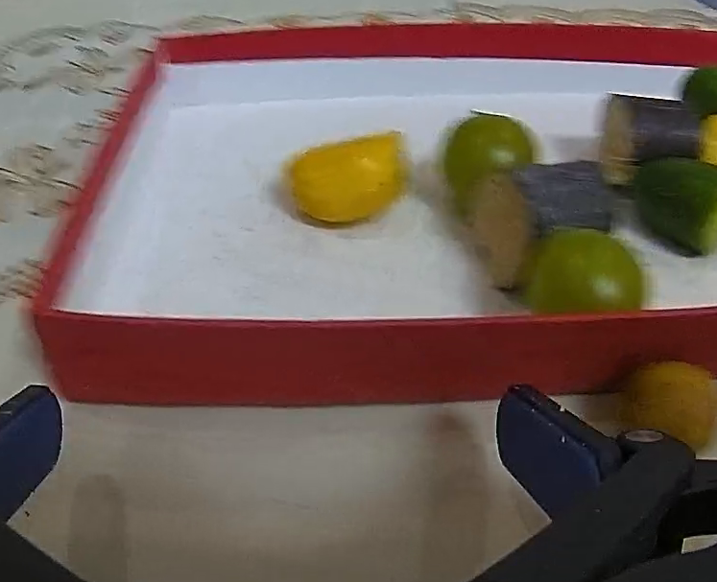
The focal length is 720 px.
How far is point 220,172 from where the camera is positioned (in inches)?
10.85

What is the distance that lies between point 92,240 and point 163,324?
6.4 centimetres

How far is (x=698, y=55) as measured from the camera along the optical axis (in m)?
0.322

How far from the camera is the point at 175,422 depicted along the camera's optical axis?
0.183 meters

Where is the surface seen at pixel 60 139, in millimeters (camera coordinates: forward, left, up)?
(302, 135, 68)

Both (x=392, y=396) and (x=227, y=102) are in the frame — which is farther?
(x=227, y=102)

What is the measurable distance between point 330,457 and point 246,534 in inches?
1.17

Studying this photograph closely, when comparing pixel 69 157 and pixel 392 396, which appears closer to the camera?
pixel 392 396

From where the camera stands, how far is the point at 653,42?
1.045 ft

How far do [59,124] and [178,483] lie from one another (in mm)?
219

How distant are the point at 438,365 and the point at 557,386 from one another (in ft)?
0.115

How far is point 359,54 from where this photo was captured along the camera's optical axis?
12.42 inches

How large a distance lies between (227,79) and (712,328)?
0.770ft

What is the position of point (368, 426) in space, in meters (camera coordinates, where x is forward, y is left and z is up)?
(0.183, -0.003, -0.035)

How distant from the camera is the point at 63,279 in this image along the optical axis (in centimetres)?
18.5

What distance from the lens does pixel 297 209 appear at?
254mm

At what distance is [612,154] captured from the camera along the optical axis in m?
0.259

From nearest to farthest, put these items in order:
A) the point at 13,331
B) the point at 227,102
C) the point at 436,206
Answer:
the point at 13,331 < the point at 436,206 < the point at 227,102

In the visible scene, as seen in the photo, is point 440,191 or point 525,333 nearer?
point 525,333

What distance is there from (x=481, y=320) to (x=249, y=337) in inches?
2.13

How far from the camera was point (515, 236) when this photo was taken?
0.677 feet

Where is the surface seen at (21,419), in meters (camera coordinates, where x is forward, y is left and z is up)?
(0.114, 0.058, -0.023)

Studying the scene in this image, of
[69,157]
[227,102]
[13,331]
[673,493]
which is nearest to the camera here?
[673,493]
